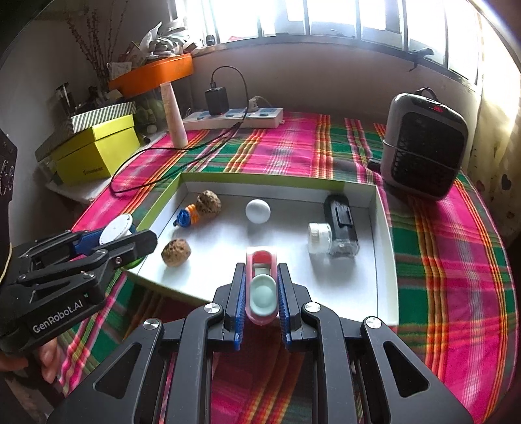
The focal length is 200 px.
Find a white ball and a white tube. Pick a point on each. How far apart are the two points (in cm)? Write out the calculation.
White ball: pixel (258, 211), depth: about 20.2 cm
White tube: pixel (174, 114), depth: about 33.0 cm
Offset across the image: about 25.6 cm
Depth offset = 33.0 - 20.2 = 12.8 cm
Total distance = sqrt(offset across the image^2 + depth offset^2) = sqrt(25.6^2 + 12.8^2) = 28.6 cm
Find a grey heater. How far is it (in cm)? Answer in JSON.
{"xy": [423, 146], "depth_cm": 16.6}
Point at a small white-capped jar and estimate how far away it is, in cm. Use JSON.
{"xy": [319, 237], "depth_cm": 16.5}
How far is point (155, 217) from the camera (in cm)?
20.8
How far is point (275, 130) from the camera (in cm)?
38.2
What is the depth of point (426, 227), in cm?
18.1
